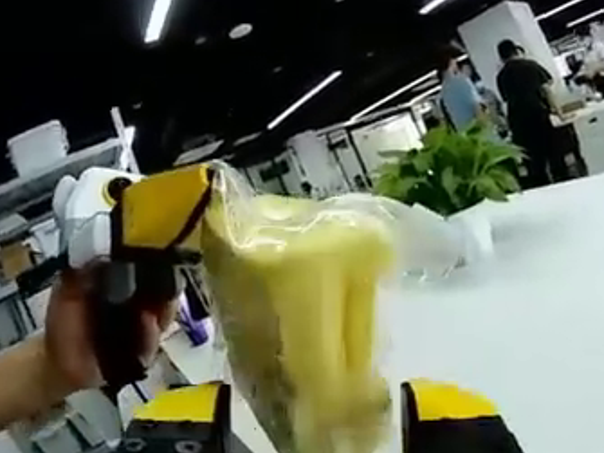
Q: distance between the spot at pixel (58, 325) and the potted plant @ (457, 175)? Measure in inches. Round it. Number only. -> 30
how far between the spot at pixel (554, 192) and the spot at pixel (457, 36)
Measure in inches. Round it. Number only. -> 209
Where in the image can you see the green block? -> No green block in this image
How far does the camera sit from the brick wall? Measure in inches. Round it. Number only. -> Can't see any brick wall
